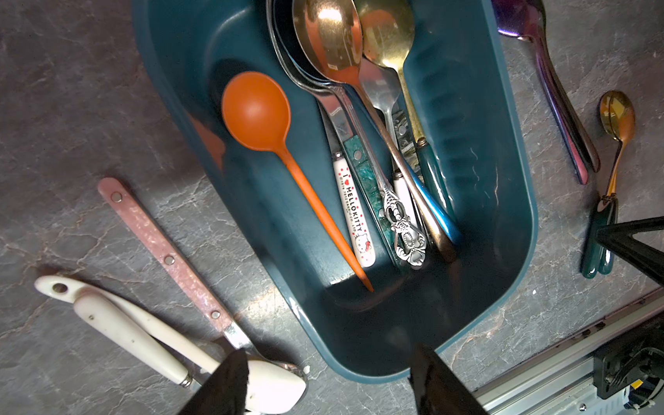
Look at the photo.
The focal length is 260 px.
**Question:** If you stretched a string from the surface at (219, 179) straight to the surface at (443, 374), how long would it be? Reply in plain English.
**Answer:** distance from the surface at (219, 179) to the surface at (443, 374) is roughly 0.108 m

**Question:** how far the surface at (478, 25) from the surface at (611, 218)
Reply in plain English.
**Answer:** distance from the surface at (478, 25) to the surface at (611, 218) is roughly 0.279 m

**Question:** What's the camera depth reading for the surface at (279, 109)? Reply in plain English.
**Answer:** Seen from the camera, the surface at (279, 109) lies at a depth of 0.166 m.

